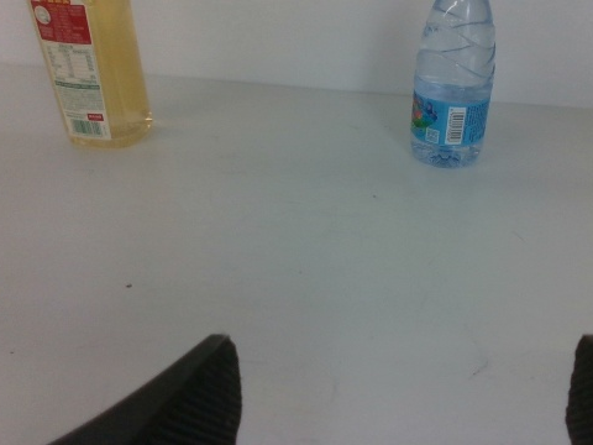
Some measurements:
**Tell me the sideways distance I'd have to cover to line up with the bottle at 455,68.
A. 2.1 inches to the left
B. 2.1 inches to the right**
B

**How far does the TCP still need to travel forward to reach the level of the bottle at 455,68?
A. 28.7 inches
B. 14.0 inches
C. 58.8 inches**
B

